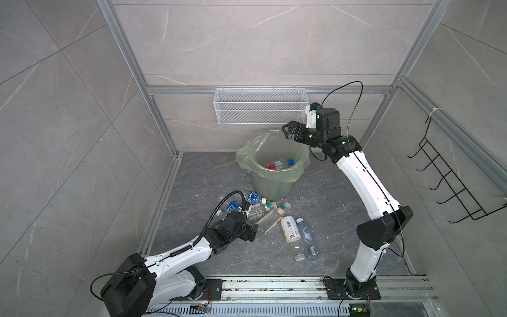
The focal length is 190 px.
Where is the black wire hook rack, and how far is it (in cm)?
(426, 146), 77.0 cm
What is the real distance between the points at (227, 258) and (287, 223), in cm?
30.2
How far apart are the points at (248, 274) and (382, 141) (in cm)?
96.2
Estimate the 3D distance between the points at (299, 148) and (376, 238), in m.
0.493
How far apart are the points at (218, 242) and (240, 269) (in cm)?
27.9
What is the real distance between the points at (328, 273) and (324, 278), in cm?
3.8
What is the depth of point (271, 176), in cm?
81.8
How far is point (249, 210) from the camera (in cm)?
76.8
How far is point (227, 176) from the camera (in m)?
1.113
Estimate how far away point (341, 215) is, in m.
0.963
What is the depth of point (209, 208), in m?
0.984
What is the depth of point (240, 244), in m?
0.868
